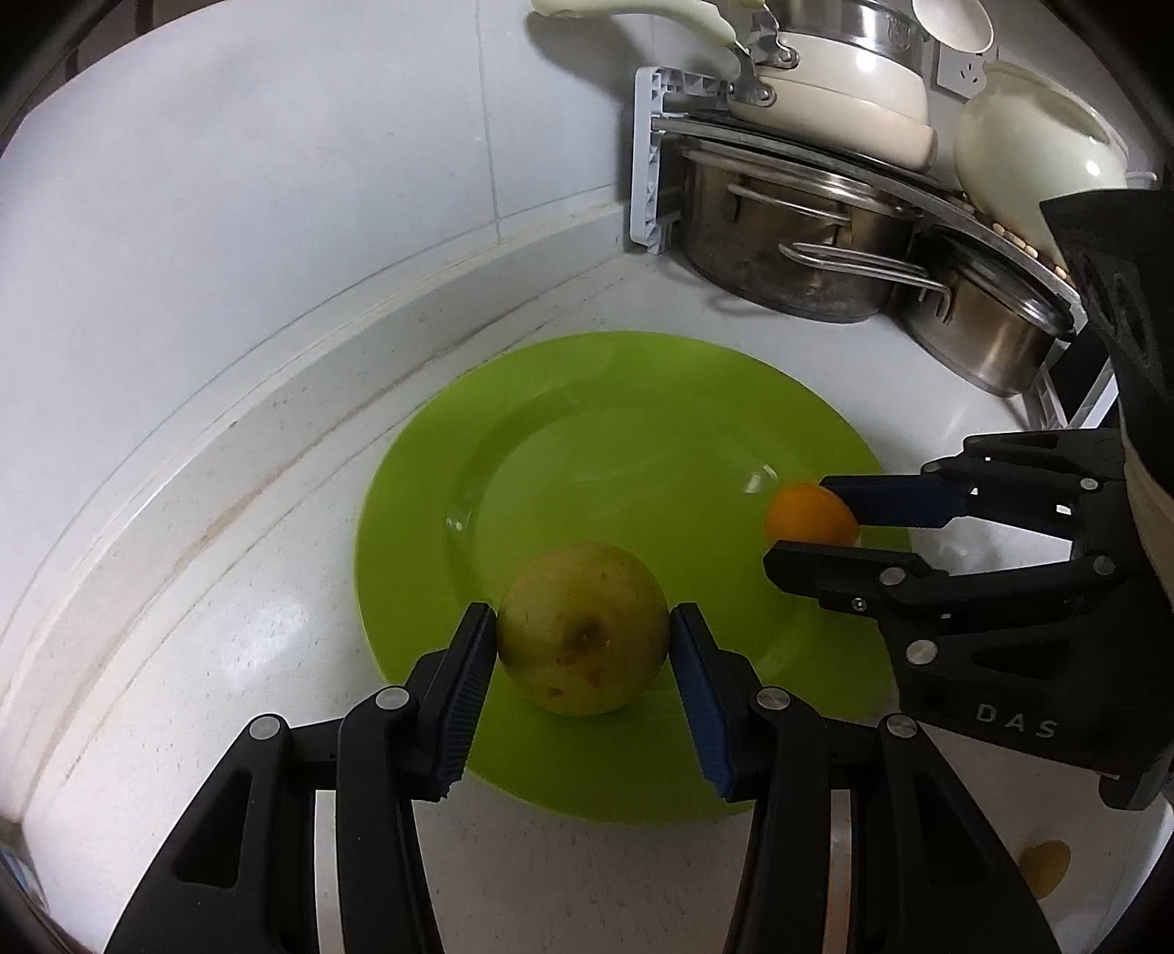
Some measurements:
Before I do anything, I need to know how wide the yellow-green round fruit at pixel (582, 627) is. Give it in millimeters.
Somewhere near 43 mm.
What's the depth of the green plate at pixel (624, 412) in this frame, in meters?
About 0.212 m from the camera.
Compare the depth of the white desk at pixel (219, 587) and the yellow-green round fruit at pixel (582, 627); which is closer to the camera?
The nearer one is the yellow-green round fruit.
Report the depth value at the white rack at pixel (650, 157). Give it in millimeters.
Looks like 261 mm.
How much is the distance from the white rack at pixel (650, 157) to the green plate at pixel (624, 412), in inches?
Around 8.6 in, point to point.
